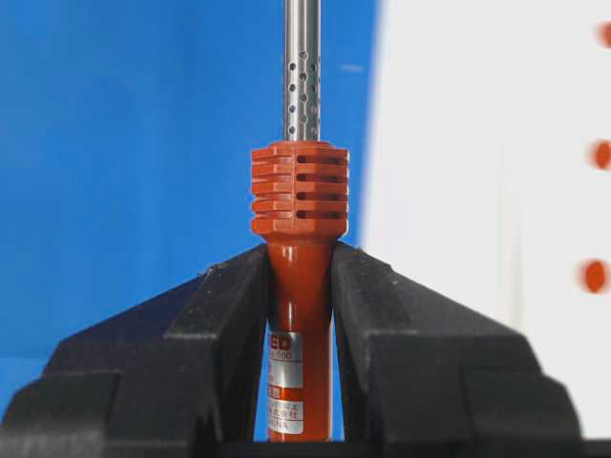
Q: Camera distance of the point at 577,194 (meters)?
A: 0.305 m
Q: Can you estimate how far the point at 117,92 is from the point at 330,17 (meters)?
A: 0.112 m
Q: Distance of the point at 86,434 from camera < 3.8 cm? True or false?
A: false
